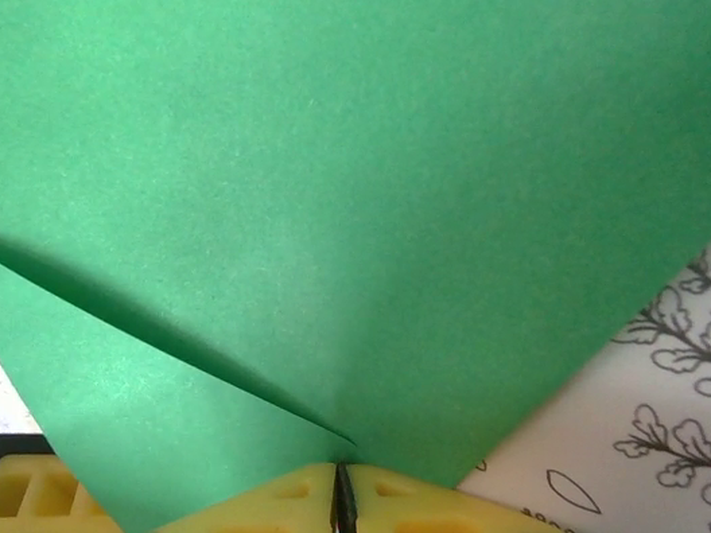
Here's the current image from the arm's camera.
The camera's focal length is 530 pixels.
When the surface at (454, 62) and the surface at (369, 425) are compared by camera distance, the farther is the surface at (369, 425).
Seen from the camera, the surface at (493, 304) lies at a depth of six centimetres.
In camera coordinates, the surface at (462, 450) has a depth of seven centimetres.
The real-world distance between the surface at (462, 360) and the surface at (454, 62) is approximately four centimetres.
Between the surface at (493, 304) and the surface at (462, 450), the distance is two centimetres.
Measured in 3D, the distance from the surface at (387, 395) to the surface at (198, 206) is four centimetres.
